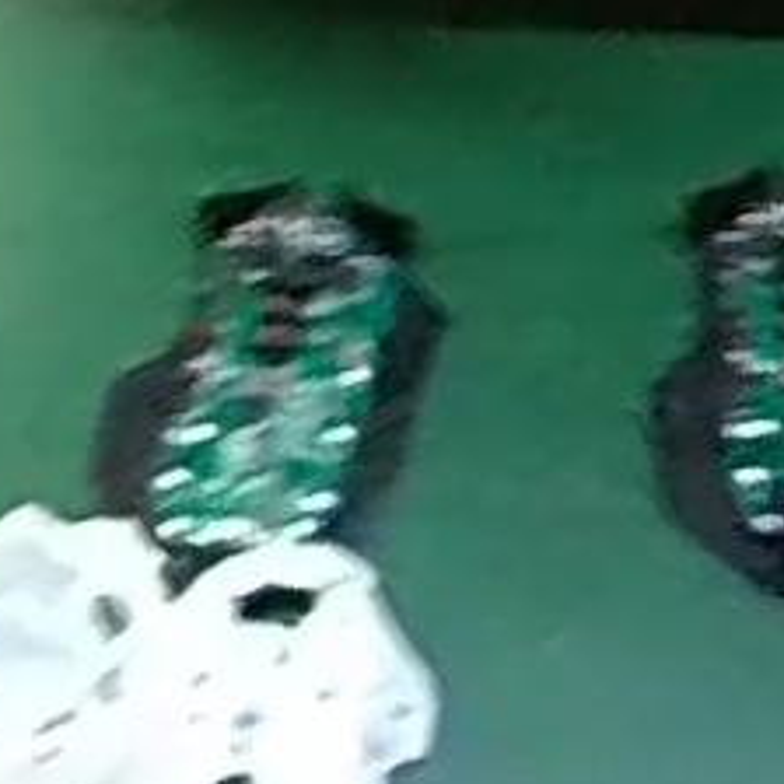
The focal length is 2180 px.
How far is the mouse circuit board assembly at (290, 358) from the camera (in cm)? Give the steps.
Endpoints: (365, 196), (180, 582)
Actual span ~ 10.9 cm
Apparent span = sqrt((365 - 180)**2 + (582 - 196)**2) = 428 px
Distance from the camera = focal length * actual span / apparent span = 2180 * 10.9 / 428 = 55.5 cm
